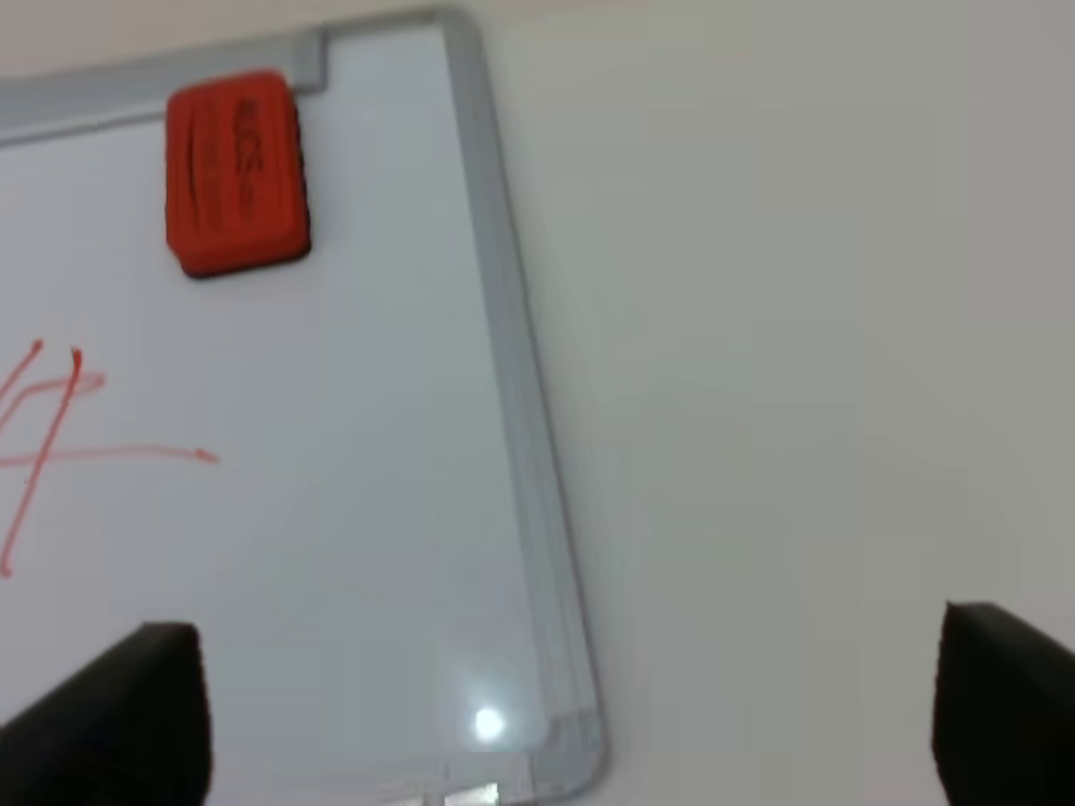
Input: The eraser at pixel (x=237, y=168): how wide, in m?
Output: Roughly 0.059 metres.
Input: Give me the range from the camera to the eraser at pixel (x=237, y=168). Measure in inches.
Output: Roughly 17.6 inches.
